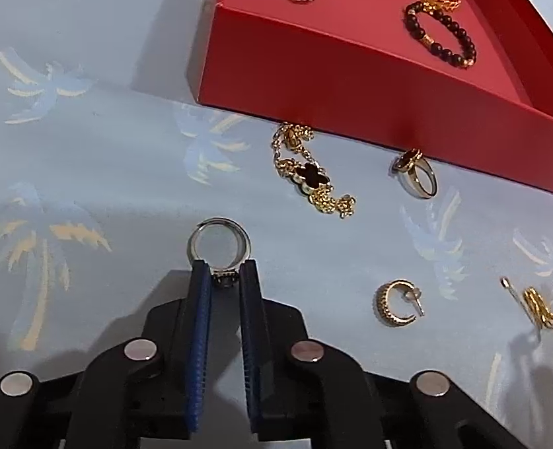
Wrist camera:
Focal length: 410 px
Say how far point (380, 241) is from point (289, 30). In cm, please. 8.8
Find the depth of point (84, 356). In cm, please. 10.9
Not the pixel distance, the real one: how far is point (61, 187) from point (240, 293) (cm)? 7.6
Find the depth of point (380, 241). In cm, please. 16.0
